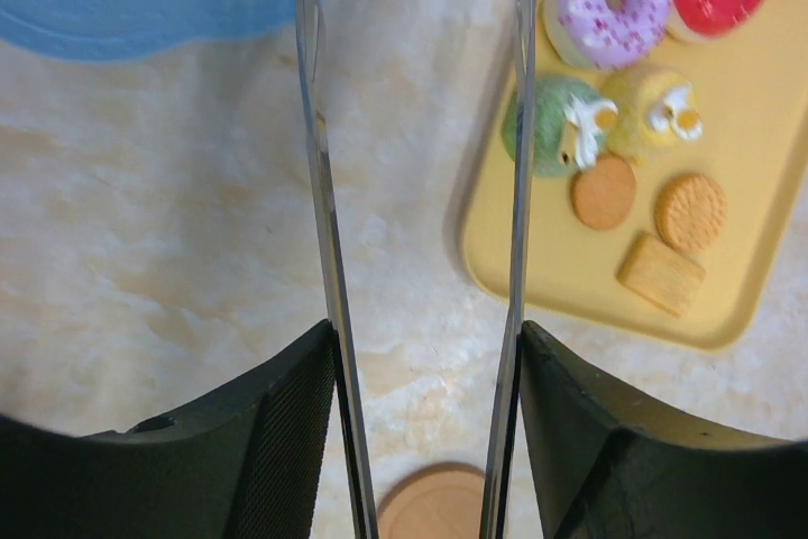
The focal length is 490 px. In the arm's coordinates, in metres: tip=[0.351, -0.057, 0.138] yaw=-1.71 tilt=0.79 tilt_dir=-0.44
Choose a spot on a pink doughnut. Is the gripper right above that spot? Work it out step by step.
Pink doughnut: pixel (602, 36)
Spot straight below the gripper: (362, 278)
Offset right in the image ≈ 0.114 m
Offset up in the image ≈ 0.124 m
Image right, in the arm's axes = (cos(yaw), sin(yaw)) = (cos(-1.71), sin(-1.71)) = (-0.139, -0.990)
Image up, in the arm's axes = (-sin(yaw), cos(yaw)) = (0.990, -0.139)
Move = offset right × image right + offset up × image up = 0.114 × (-0.139, -0.990) + 0.124 × (0.990, -0.139) = (0.107, -0.130) m
Goal = tip + move = (0.351, -0.057) + (0.107, -0.130) = (0.458, -0.187) m
Distance to move = √(0.107² + (-0.130)²) = 0.168 m
Lined up (within 0.02 m)? 0.168 ≥ 0.02, so no
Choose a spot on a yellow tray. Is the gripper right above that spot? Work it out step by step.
Yellow tray: pixel (763, 73)
Spot straight below the gripper: (362, 278)
Offset right in the image ≈ 0.258 m
Offset up in the image ≈ 0.126 m
Image right, in the arm's axes = (cos(yaw), sin(yaw)) = (cos(-1.71), sin(-1.71)) = (-0.139, -0.990)
Image up, in the arm's axes = (-sin(yaw), cos(yaw)) = (0.990, -0.139)
Move = offset right × image right + offset up × image up = 0.258 × (-0.139, -0.990) + 0.126 × (0.990, -0.139) = (0.089, -0.273) m
Goal = tip + move = (0.351, -0.057) + (0.089, -0.273) = (0.440, -0.330) m
Distance to move = √(0.089² + (-0.273)²) = 0.287 m
Lined up (within 0.02 m)? 0.287 ≥ 0.02, so no
